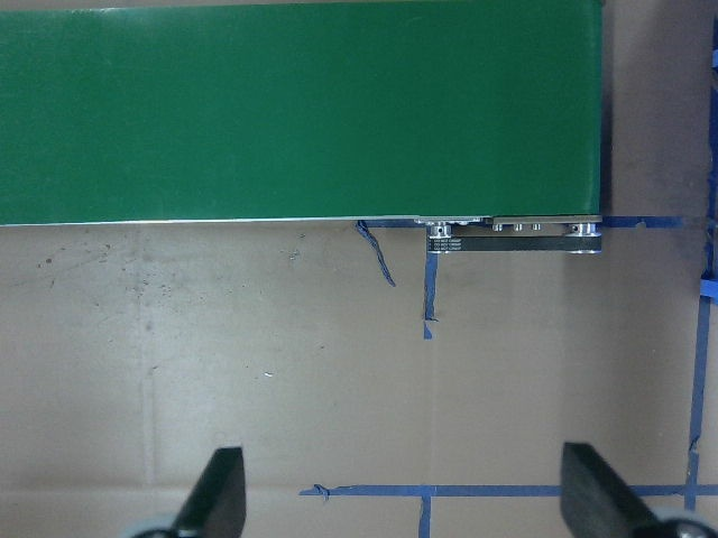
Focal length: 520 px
- 3D distance between the surface at (206, 413) and the surface at (662, 307): 0.41 metres
- the surface at (177, 160) distance from the surface at (131, 285): 0.14 metres
- sensor-to-surface at (53, 442) distance: 0.46 metres
- distance from camera to the surface at (100, 476): 0.47 metres
- the surface at (496, 187) depth from viewpoint: 0.37 metres
- farthest of the surface at (177, 160) and the surface at (206, 413): the surface at (206, 413)
- straight-line distance the surface at (53, 442) to the surface at (496, 187): 0.44 metres
